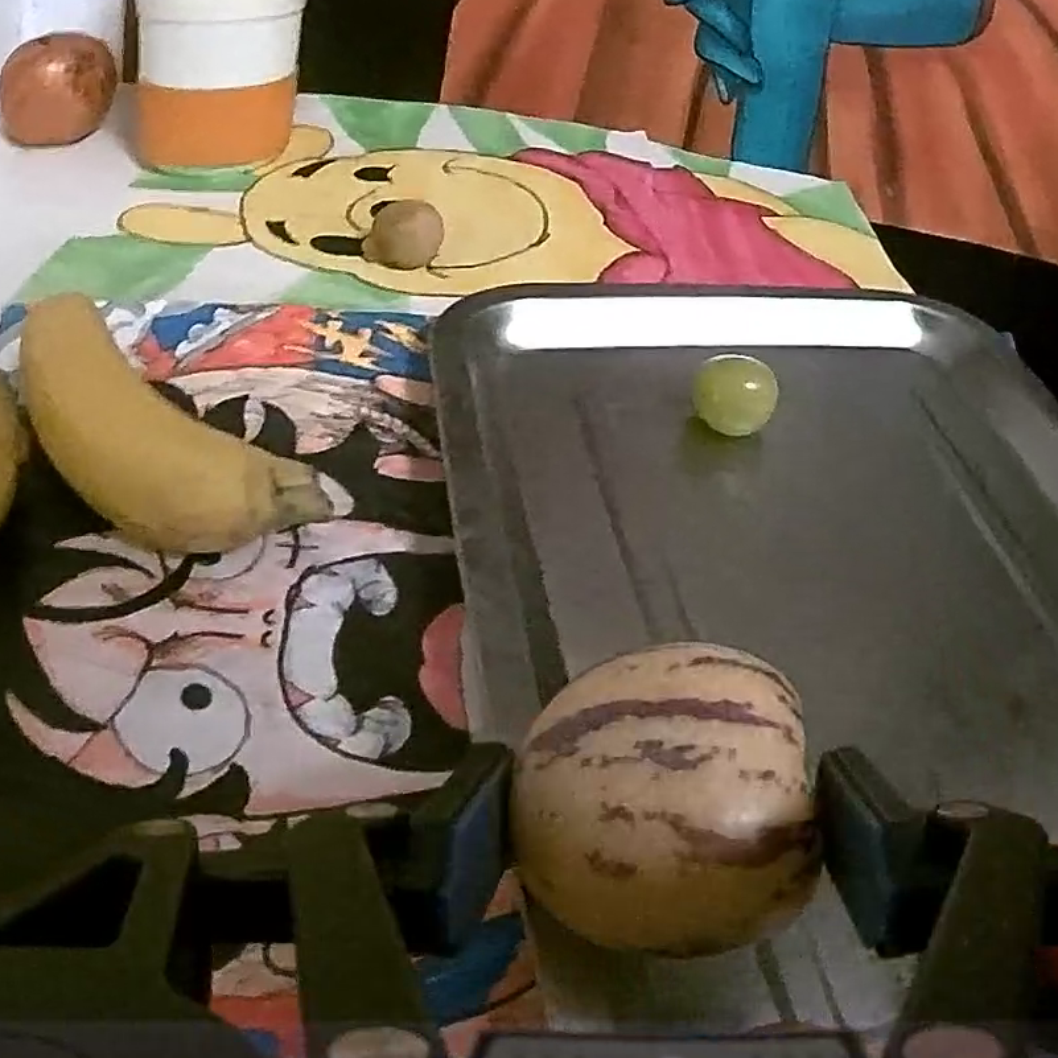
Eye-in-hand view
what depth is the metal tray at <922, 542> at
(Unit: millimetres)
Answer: 278 mm
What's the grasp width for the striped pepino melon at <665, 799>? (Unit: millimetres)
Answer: 41 mm
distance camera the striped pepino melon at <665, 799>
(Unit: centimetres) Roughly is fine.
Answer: 12 cm
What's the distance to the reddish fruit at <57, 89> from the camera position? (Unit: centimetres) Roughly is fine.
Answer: 38 cm
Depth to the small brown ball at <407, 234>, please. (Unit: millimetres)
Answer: 355 mm
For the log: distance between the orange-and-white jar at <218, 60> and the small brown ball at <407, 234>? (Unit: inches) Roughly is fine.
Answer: 6 in
